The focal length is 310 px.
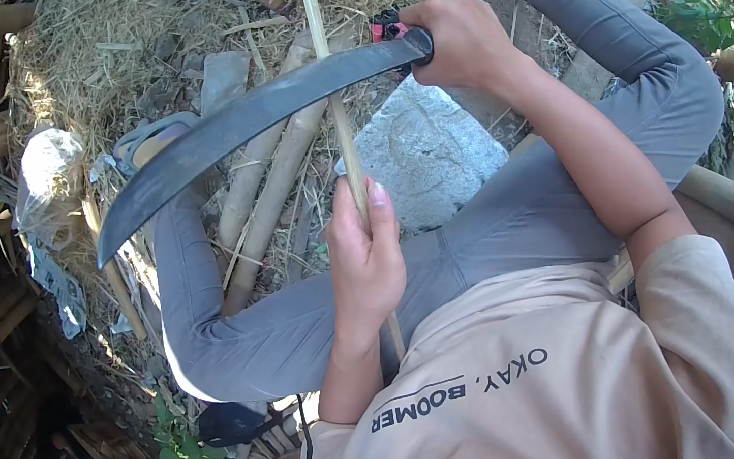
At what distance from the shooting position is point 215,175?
61.4cm

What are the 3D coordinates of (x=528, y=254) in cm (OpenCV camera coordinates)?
(18.3, 2.9, 32.0)

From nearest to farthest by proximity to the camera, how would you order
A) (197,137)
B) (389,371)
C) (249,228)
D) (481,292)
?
1. (197,137)
2. (481,292)
3. (389,371)
4. (249,228)

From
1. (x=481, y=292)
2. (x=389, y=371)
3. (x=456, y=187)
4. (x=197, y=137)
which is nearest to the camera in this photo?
(x=197, y=137)

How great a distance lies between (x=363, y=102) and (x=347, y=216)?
33.3cm

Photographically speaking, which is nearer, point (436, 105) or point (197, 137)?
point (197, 137)

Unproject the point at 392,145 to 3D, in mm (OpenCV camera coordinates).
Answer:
(36, -121, 437)

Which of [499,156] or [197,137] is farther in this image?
[499,156]

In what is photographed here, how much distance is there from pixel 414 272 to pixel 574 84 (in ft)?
1.497

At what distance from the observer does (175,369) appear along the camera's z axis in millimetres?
397

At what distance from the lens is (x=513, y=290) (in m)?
0.284

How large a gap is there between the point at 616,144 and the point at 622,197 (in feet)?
0.167

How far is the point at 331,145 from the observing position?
538mm

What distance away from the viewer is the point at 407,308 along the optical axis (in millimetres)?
369

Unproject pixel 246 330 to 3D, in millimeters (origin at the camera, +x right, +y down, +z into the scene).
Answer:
(-169, 139, 397)

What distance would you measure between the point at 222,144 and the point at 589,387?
10.63 inches

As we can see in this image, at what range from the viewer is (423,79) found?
0.842 ft

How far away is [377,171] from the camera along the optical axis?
44.9 centimetres

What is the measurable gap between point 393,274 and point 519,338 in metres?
0.115

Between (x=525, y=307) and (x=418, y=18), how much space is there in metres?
0.284

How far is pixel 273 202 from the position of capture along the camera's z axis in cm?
54.0

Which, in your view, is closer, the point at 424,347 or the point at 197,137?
the point at 197,137

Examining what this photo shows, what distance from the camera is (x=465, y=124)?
41.5 cm
